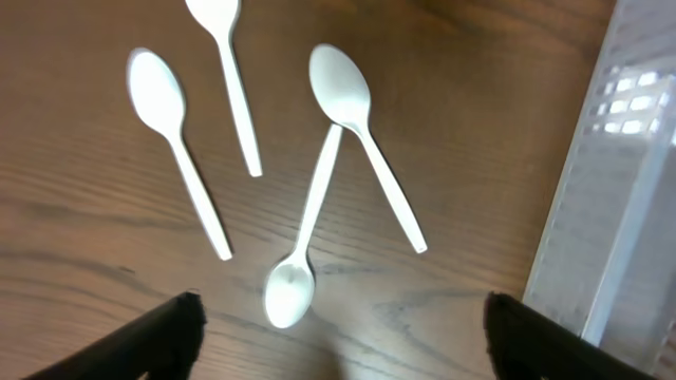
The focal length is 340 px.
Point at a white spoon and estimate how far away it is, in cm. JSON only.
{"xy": [336, 78], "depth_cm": 24.5}
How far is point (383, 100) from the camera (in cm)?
24.8
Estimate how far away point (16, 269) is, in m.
0.281
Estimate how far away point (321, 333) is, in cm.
27.7
